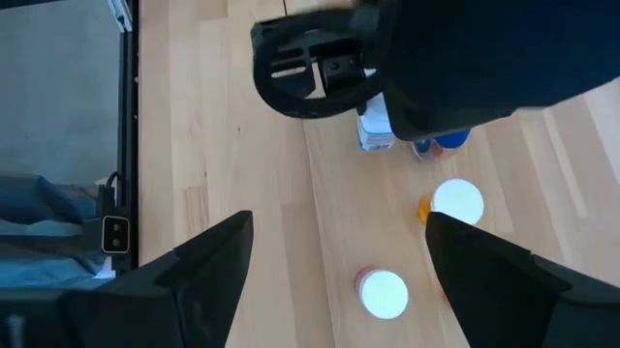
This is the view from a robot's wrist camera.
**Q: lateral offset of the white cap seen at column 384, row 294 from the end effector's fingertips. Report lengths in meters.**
0.052 m right

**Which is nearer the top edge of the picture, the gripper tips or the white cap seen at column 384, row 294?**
the gripper tips

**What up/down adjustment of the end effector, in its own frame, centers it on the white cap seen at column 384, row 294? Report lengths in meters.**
0.131 m down

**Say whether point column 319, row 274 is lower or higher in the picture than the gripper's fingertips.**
lower

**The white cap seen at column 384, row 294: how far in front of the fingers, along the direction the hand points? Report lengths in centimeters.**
11.4 cm

